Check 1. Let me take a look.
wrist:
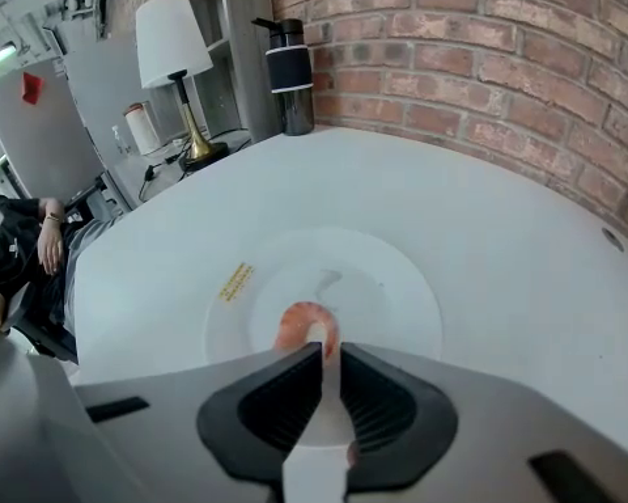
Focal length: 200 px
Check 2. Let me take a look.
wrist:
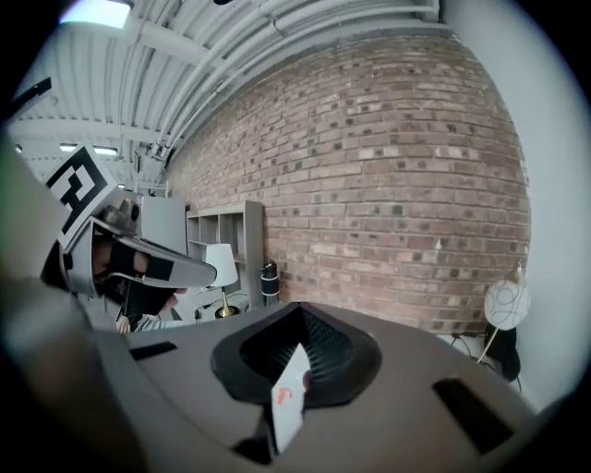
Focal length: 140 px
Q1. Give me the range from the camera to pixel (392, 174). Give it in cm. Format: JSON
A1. {"answer_cm": 45.6}

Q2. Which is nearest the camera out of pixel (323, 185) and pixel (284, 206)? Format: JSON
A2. {"answer": "pixel (323, 185)"}

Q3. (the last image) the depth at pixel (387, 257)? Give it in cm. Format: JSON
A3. {"answer_cm": 49.2}

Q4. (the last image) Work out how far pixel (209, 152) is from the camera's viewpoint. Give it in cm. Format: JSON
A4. {"answer_cm": 114.0}

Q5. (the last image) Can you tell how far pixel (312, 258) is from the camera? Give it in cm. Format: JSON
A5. {"answer_cm": 65.8}

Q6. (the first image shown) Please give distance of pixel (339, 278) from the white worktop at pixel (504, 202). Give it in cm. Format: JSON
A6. {"answer_cm": 25.2}

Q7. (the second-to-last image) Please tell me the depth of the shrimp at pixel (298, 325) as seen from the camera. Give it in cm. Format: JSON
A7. {"answer_cm": 12.1}

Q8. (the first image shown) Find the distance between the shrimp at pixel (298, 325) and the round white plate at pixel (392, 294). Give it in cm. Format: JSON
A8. {"answer_cm": 6.5}

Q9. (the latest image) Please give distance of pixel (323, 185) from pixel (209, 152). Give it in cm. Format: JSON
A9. {"answer_cm": 128.9}

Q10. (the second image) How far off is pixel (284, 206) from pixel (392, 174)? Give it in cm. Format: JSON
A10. {"answer_cm": 51.4}

